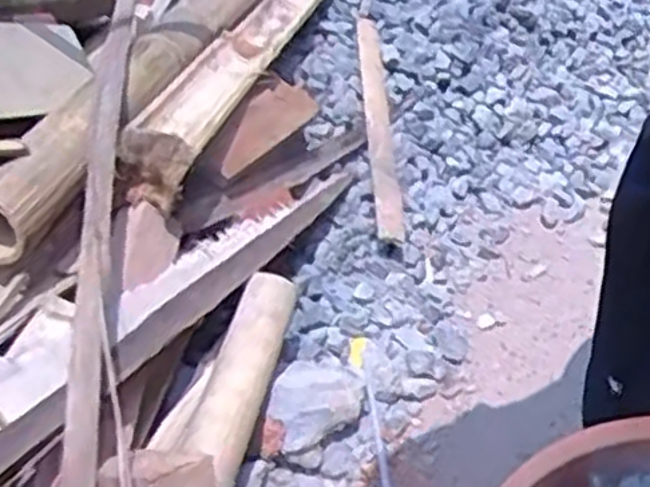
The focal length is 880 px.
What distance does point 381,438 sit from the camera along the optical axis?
32.07 inches

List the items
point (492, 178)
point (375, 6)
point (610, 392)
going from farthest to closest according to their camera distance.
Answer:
1. point (375, 6)
2. point (492, 178)
3. point (610, 392)

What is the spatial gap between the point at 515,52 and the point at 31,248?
764 millimetres

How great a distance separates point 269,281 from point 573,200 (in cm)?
49.7

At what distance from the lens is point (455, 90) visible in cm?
118.9

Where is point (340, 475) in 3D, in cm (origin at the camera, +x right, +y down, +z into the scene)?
(1.5, 20.3, 78.6)

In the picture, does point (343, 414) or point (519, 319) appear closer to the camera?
point (343, 414)

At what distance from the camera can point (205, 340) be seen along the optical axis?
80.2 cm

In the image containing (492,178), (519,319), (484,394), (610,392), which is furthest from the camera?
(492,178)

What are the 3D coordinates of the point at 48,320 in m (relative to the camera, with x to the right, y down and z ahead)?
(-0.211, 0.059, 0.721)

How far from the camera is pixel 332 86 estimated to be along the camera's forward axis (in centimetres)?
117.9

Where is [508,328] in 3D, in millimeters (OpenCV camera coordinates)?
(201, 93, 949)

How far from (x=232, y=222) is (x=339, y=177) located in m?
0.183

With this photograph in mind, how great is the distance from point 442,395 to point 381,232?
0.697 ft

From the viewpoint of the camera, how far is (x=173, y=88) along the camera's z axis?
0.949 metres

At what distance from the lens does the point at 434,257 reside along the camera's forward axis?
1.018 metres

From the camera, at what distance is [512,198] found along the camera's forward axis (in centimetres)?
111.6

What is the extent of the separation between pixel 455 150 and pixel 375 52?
0.654 feet

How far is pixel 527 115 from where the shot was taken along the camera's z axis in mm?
1203

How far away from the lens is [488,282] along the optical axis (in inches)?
39.64

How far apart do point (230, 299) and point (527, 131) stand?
0.566 m

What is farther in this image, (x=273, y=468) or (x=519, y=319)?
(x=519, y=319)

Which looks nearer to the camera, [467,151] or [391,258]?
[391,258]
